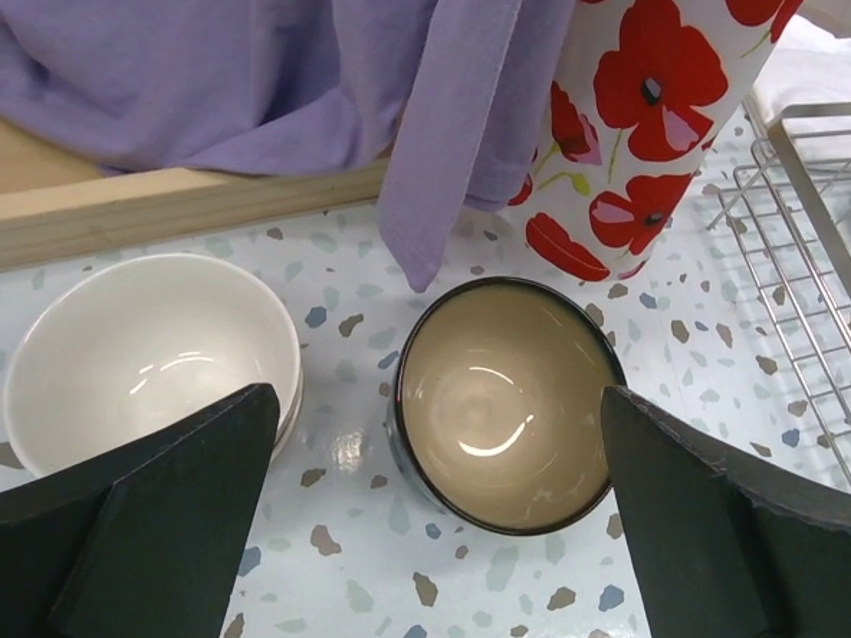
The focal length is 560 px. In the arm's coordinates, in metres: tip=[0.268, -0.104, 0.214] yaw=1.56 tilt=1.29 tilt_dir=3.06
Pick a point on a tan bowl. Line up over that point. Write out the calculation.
Tan bowl: pixel (506, 368)
Where the gripper would land: (371, 493)
Error right in the picture ≈ 0.067 m
Error up in the picture ≈ 0.064 m
Picture right, in the arm's axes = (cos(yaw), sin(yaw)) = (cos(1.56), sin(1.56)) = (0.011, 1.000)
Picture up, in the arm's axes = (-sin(yaw), cos(yaw)) = (-1.000, 0.011)
Move = error right · picture right + error up · picture up = 0.067 · (0.011, 1.000) + 0.064 · (-1.000, 0.011) = (-0.063, 0.068) m
New position = tip + move = (0.268, -0.104) + (-0.063, 0.068) = (0.205, -0.036) m
Distance to move = √((-0.063)² + 0.068²) = 0.093 m
Lined up before moving (within 0.02 m)? 0.093 ≥ 0.02, so no
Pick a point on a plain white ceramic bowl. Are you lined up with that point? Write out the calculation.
Plain white ceramic bowl: pixel (161, 335)
Where the gripper would land: (371, 493)
Error right in the picture ≈ -0.116 m
Error up in the picture ≈ 0.068 m
Picture right, in the arm's axes = (cos(yaw), sin(yaw)) = (cos(1.56), sin(1.56)) = (0.011, 1.000)
Picture up, in the arm's axes = (-sin(yaw), cos(yaw)) = (-1.000, 0.011)
Move = error right · picture right + error up · picture up = -0.116 · (0.011, 1.000) + 0.068 · (-1.000, 0.011) = (-0.069, -0.115) m
New position = tip + move = (0.268, -0.104) + (-0.069, -0.115) = (0.199, -0.219) m
Distance to move = √((-0.069)² + (-0.115)²) = 0.134 m
Lined up (within 0.02 m)? 0.134 ≥ 0.02, so no
